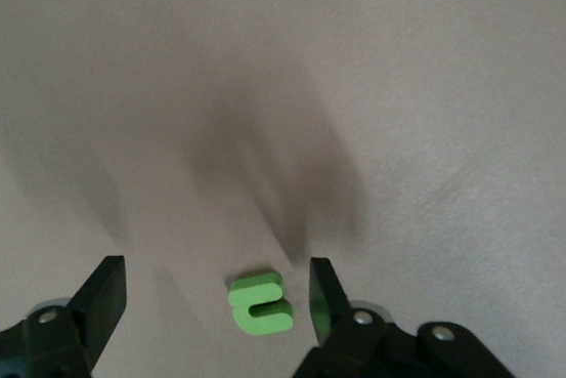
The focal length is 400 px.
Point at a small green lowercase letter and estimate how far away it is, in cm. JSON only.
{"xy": [261, 302], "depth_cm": 17.5}
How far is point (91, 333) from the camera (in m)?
0.123
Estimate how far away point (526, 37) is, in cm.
13.6
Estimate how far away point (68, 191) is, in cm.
18.0
